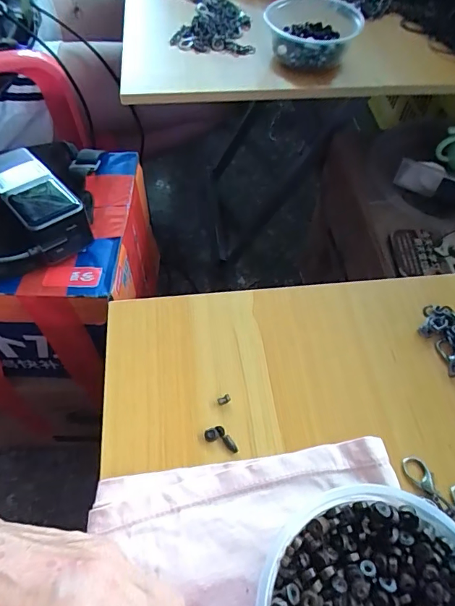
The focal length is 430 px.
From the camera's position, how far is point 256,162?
44.88 inches

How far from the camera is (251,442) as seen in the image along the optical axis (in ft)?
0.900

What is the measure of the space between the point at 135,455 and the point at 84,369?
26.5cm

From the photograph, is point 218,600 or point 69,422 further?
point 69,422

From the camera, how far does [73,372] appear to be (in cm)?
53.2

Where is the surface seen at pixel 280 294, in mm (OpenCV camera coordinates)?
(41, -7, 338)

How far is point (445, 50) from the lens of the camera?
532mm

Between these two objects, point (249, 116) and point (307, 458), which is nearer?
point (307, 458)

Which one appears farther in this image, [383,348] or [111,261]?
[111,261]

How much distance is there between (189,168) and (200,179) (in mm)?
50

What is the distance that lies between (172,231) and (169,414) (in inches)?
34.14

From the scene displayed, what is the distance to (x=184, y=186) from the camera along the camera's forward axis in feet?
3.716

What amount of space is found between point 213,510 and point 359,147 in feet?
1.905

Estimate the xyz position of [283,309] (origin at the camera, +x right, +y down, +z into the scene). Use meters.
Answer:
(0.043, 0.005, 0.329)

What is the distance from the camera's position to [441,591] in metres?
0.199

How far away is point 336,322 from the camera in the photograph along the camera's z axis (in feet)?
1.058

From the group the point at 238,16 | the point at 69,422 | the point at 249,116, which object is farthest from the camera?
the point at 249,116

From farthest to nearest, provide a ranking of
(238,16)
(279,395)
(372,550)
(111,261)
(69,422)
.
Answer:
(69,422), (238,16), (111,261), (279,395), (372,550)

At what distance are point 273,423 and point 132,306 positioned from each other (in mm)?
137

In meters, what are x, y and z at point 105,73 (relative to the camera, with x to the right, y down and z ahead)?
(-0.205, -0.384, 0.717)

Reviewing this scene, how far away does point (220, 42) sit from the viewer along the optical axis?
522mm

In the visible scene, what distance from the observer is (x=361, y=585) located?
0.659 feet

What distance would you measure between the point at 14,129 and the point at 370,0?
0.559 m
